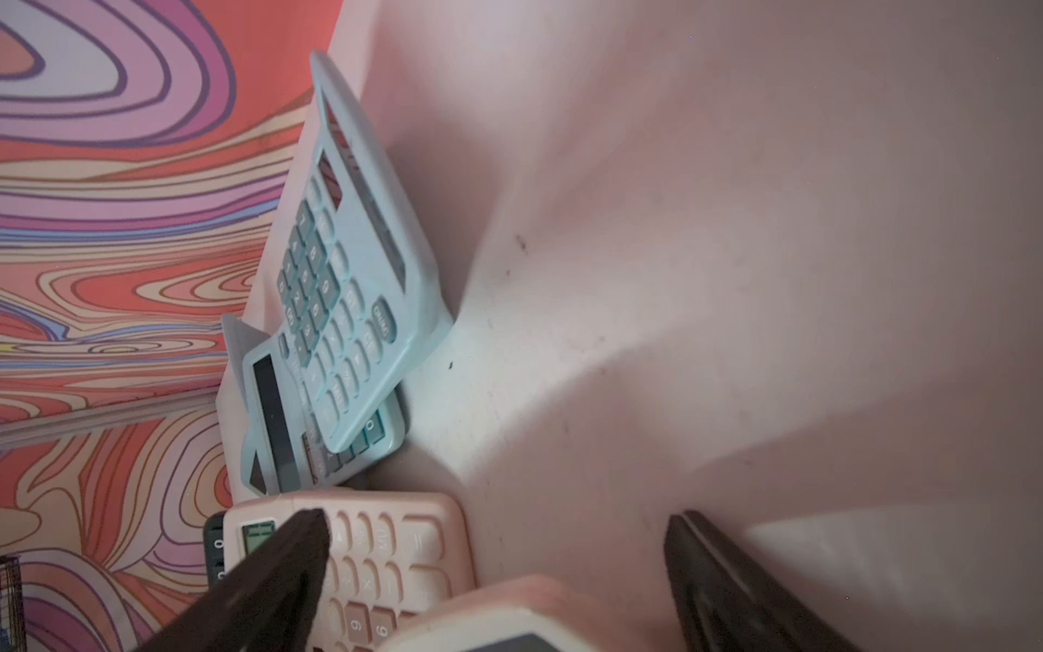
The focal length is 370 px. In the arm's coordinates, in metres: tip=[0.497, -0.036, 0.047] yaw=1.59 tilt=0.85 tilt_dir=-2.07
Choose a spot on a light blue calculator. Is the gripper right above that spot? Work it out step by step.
Light blue calculator: at (367, 320)
Spot straight below the gripper: (582, 483)
Gap right in the image ≈ -0.094 m
Gap up in the image ≈ 0.047 m
Image right, in the arm's axes = (cos(yaw), sin(yaw)) = (cos(1.59), sin(1.59)) = (-0.019, 1.000)
Image up, in the arm's axes = (-sin(yaw), cos(yaw)) = (-1.000, -0.019)
Move = gap right × image right + gap up × image up = -0.094 × (-0.019, 1.000) + 0.047 × (-1.000, -0.019) = (-0.045, -0.095) m
Target = tip + move = (0.497, -0.036) + (-0.045, -0.095) = (0.452, -0.131) m
Length of the move = √((-0.045)² + (-0.095)²) = 0.105 m
Lined up (within 0.02 m)? 0.105 ≥ 0.02, so no
